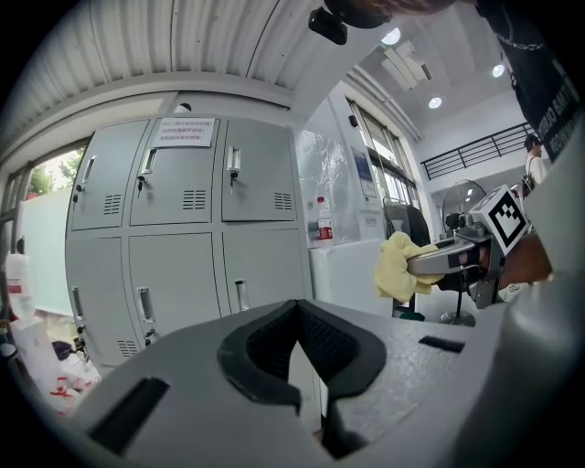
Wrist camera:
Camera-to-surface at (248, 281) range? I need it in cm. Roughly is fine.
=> It's 40cm away.
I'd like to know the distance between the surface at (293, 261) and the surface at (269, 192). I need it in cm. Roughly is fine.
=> About 26cm apart.
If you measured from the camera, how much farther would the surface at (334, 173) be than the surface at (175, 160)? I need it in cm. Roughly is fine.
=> 42cm more distance.
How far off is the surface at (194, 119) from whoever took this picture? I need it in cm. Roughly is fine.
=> Roughly 37cm from the viewpoint.
